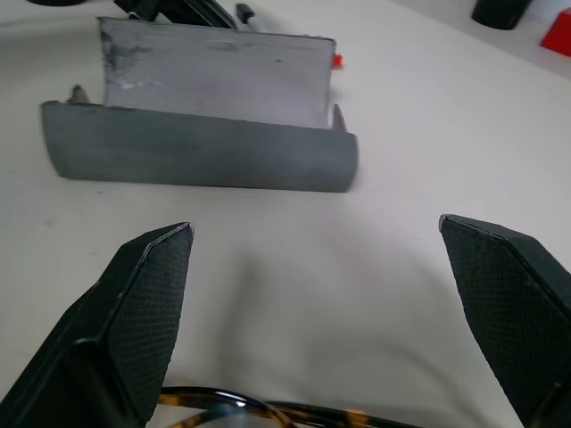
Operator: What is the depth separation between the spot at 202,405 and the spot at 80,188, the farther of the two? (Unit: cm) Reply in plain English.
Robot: Depth difference is 5.9 cm.
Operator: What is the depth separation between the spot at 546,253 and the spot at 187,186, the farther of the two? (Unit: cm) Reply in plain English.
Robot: Depth difference is 11.1 cm.
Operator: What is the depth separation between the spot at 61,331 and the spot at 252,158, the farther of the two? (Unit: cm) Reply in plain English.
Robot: Depth difference is 12.1 cm.
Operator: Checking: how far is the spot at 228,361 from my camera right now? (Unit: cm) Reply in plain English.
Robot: It's about 12.0 cm away.
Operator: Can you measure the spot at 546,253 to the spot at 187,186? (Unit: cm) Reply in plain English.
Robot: My estimate is 15.1 cm.
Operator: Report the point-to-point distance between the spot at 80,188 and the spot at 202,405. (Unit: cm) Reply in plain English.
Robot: Looks like 11.8 cm.
